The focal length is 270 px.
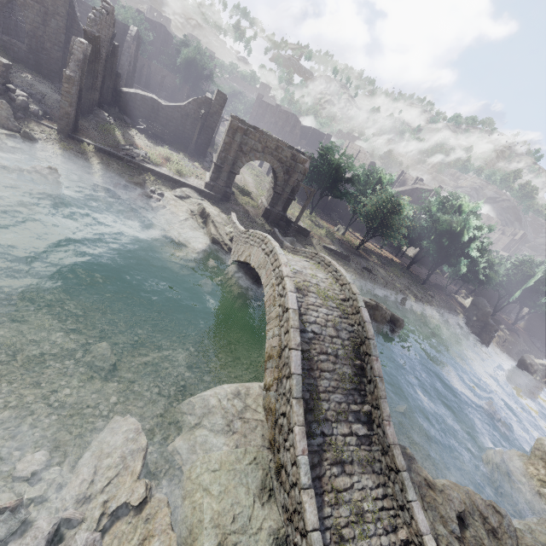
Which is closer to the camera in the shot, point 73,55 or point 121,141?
point 73,55

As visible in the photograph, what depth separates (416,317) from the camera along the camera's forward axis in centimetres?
3036

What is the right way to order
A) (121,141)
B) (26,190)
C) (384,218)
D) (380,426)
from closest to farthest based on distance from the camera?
(380,426), (26,190), (121,141), (384,218)

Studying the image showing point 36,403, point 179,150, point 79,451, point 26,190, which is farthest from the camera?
point 179,150

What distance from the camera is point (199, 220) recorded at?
63.6 feet

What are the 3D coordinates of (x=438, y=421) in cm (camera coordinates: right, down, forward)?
(1029, 923, 1702)

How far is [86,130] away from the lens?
2038 cm

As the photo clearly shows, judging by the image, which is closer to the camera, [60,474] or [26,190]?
[60,474]

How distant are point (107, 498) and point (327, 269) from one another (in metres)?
12.0

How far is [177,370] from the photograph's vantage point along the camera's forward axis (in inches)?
412

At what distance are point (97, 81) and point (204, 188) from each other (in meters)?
11.0

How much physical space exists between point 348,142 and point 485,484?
61.4 metres

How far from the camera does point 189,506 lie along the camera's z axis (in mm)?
6316

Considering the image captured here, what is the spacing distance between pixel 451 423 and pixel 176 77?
63.3 metres

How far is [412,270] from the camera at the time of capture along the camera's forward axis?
44.6 metres

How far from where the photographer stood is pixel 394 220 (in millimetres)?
30875

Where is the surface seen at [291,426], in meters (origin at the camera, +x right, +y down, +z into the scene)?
(0.53, 4.44, 7.92)

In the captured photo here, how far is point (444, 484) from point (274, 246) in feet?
35.8

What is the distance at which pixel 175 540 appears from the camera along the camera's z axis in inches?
215

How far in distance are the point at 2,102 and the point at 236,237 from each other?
15.7 m

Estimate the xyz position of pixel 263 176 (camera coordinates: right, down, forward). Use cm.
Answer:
(-155, -1527, 4306)

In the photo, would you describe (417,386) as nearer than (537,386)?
Yes

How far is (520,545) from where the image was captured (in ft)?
31.3
